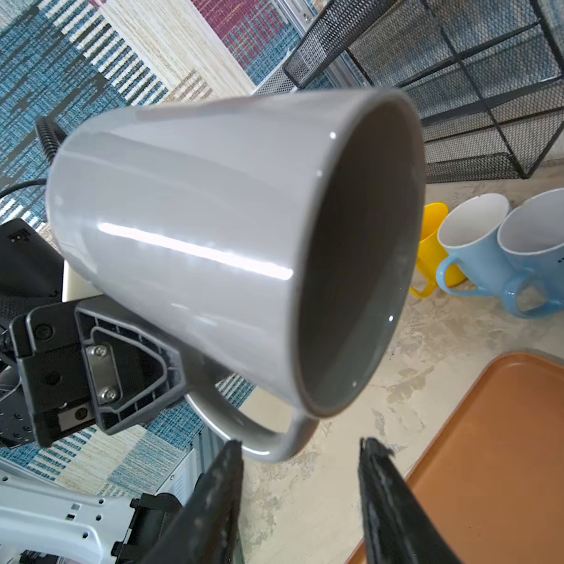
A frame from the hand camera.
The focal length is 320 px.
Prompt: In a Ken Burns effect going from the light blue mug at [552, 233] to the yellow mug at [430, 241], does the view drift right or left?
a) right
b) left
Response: b)

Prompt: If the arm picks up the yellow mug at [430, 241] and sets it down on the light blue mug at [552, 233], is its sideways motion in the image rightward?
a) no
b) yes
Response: b)

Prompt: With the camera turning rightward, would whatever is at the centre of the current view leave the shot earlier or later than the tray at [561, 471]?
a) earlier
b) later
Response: a)

